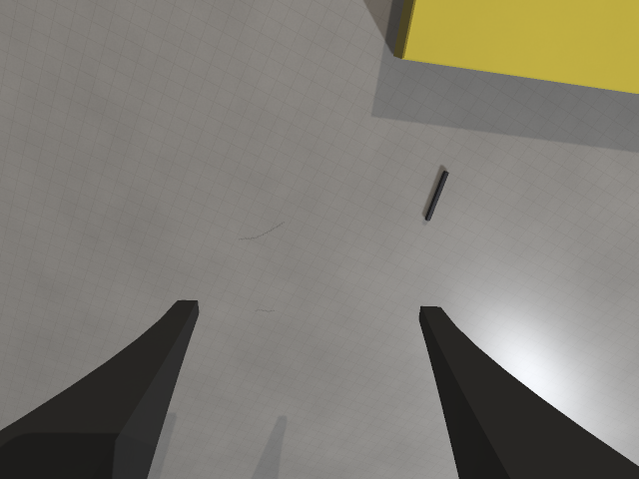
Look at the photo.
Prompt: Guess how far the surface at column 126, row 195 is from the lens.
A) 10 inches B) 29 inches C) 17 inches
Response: A) 10 inches

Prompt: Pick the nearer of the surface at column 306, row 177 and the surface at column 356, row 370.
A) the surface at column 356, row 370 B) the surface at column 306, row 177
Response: B) the surface at column 306, row 177

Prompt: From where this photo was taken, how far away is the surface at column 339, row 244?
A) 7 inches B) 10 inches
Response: B) 10 inches

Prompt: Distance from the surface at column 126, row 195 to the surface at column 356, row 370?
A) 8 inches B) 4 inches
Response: A) 8 inches

